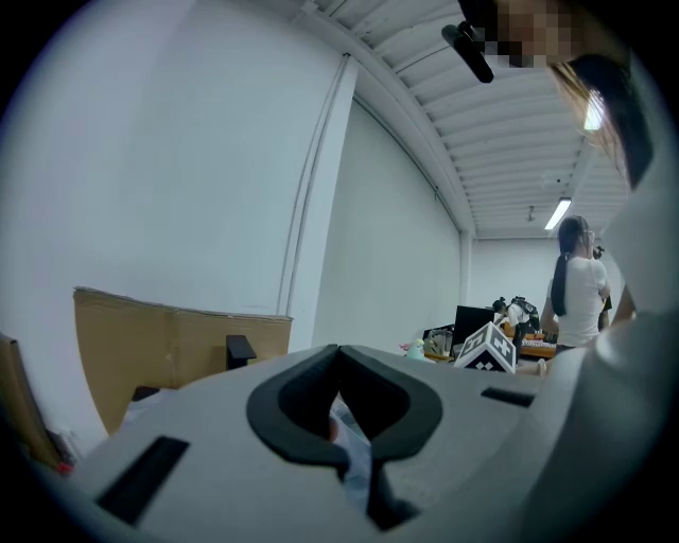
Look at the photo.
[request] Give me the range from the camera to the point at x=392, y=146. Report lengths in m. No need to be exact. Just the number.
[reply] 1.25
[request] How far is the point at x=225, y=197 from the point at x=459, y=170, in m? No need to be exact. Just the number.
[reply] 2.98
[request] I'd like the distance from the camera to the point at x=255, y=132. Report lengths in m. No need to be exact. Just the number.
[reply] 0.39
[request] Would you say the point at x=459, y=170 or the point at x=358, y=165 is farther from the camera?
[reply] point at x=459, y=170
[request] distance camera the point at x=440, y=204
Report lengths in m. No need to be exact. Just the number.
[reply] 2.19
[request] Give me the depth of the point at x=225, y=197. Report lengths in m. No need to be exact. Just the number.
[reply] 0.36
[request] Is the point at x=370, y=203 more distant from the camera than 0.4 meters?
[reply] yes
